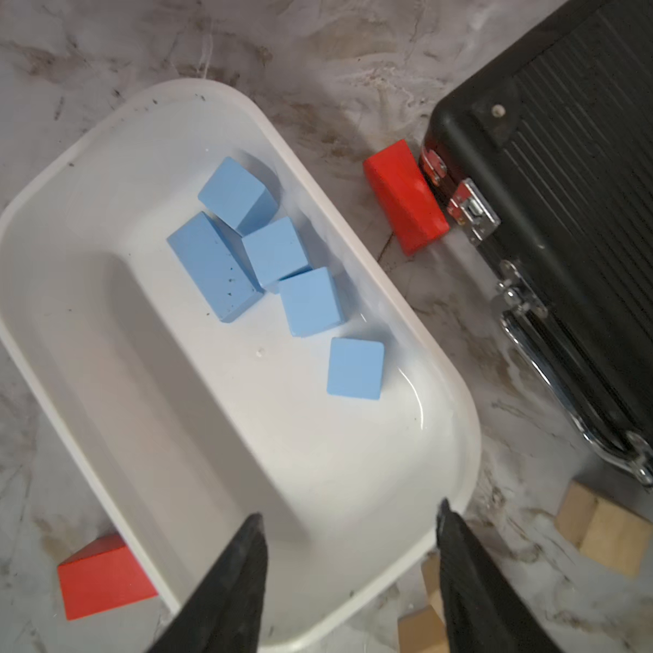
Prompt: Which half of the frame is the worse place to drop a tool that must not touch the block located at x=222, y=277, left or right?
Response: Left

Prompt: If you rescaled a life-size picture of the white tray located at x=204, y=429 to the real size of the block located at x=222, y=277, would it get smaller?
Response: Yes

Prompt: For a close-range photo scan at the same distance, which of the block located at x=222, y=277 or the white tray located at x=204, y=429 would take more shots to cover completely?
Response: The white tray

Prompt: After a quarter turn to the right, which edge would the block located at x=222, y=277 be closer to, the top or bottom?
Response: Top

